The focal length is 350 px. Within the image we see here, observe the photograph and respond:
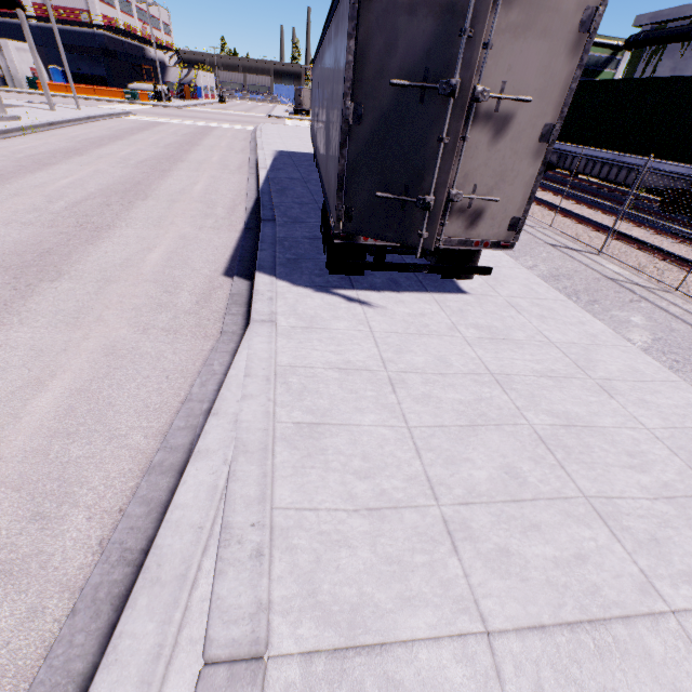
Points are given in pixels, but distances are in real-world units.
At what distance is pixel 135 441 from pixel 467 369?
3.55m

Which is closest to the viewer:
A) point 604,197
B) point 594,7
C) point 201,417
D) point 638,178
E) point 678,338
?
point 201,417

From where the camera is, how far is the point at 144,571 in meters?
2.10

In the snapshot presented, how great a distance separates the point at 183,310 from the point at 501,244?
15.7ft

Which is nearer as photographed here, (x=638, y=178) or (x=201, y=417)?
(x=201, y=417)

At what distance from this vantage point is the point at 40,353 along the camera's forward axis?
406cm

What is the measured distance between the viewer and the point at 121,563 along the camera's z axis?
2.32 metres

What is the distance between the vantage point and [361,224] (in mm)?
4586

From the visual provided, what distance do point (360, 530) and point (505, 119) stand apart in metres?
4.75

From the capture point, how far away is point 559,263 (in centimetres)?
822

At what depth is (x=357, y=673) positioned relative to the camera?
182cm

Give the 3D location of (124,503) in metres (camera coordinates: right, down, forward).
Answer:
(-1.73, 1.23, 2.71)

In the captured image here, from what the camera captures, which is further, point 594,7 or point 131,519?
point 594,7

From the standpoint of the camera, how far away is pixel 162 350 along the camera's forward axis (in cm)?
430

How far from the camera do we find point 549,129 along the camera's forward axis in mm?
4262

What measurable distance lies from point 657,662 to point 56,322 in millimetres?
6536

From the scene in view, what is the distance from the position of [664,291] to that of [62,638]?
1002 cm

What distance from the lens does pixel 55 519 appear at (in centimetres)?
257

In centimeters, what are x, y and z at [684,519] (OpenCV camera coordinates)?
(267, 137, 273)

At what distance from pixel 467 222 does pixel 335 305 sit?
220 cm

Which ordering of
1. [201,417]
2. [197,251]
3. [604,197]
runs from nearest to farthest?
[201,417]
[197,251]
[604,197]

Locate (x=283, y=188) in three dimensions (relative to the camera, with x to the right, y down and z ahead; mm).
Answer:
(-1985, -5023, 11047)

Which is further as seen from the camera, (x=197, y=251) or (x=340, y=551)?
(x=197, y=251)
